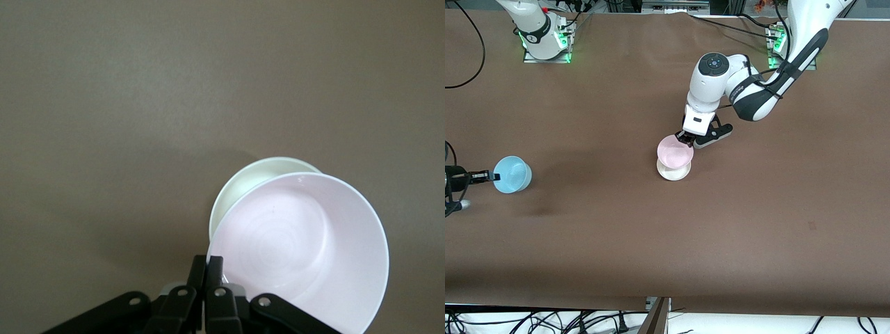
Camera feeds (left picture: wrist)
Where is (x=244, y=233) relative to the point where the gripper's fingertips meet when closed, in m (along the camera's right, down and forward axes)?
(0.024, -0.018, 0.026)

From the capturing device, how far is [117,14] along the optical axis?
0.249 m

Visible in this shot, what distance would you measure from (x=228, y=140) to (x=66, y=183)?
0.156 m

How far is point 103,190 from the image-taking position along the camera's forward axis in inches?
9.83

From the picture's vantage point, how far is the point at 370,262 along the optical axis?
0.542ft

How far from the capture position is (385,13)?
29.0cm

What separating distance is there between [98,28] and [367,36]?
0.900ft

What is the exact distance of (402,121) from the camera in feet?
0.968

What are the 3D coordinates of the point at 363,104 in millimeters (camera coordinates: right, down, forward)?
(150, -71, 288)

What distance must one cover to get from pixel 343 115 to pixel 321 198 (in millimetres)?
142

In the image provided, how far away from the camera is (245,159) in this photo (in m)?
0.270

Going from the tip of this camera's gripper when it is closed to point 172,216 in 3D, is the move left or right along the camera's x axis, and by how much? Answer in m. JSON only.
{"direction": "left", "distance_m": 0.040}

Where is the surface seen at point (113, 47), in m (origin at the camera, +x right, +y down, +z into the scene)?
(-0.103, -0.114, 0.249)

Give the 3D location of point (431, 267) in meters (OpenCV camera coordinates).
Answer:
(0.235, 0.109, 0.302)

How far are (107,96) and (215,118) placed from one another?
102 mm

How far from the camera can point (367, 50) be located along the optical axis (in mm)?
287

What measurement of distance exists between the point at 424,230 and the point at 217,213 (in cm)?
23.7

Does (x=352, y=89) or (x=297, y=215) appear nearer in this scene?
(x=297, y=215)

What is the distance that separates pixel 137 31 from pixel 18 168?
0.166m

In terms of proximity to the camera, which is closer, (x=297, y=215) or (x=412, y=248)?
(x=297, y=215)

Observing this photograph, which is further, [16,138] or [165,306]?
[16,138]

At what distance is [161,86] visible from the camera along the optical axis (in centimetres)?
25.6

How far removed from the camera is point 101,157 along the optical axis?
249mm

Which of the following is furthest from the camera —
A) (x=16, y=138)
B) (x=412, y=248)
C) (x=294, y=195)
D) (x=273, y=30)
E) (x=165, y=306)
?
(x=412, y=248)

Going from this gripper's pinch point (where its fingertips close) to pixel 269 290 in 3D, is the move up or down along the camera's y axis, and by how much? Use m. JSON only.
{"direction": "down", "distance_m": 0.024}

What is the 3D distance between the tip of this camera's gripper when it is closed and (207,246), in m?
0.102

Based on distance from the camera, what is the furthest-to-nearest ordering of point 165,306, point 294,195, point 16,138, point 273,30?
point 273,30 > point 16,138 > point 294,195 > point 165,306
